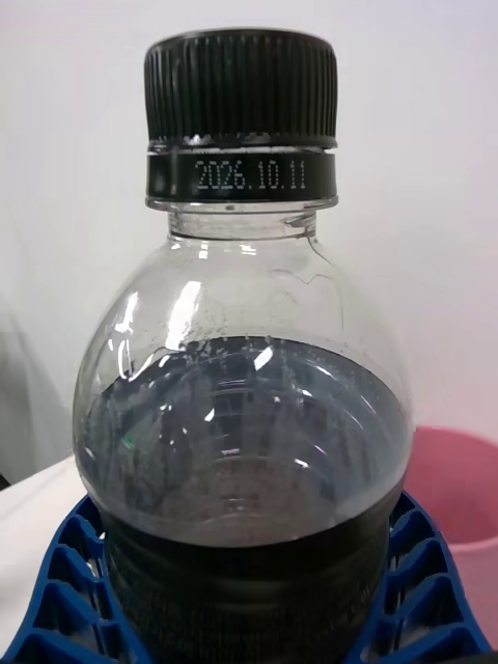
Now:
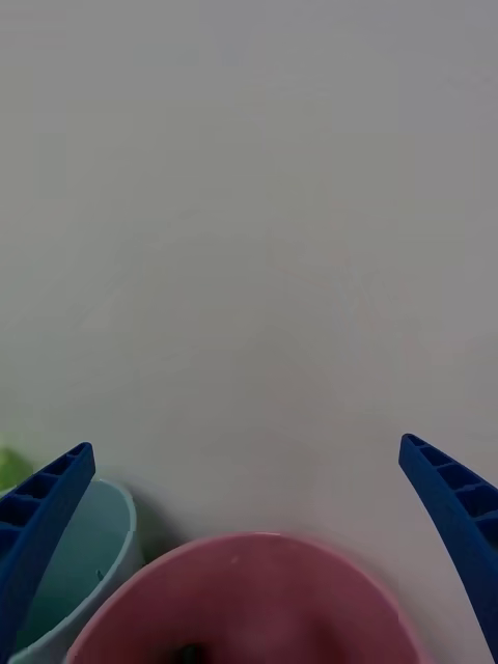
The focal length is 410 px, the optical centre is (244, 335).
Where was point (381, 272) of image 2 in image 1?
out of view
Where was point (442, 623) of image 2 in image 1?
out of view
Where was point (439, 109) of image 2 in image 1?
out of view
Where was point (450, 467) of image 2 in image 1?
on the gripper
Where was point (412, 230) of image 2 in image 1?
out of view
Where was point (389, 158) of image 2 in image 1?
out of view
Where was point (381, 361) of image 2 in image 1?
out of view
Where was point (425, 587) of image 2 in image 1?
out of view
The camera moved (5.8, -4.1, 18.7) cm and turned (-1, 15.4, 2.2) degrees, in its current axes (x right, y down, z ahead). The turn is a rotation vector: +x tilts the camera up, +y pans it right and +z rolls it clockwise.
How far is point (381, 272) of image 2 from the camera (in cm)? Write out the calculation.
In image 1: out of view, so can't triangulate
Estimated depth ≈ 19.2 cm
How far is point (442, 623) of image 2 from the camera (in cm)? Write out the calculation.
In image 1: out of view, so can't triangulate
Estimated depth ≈ 23.7 cm
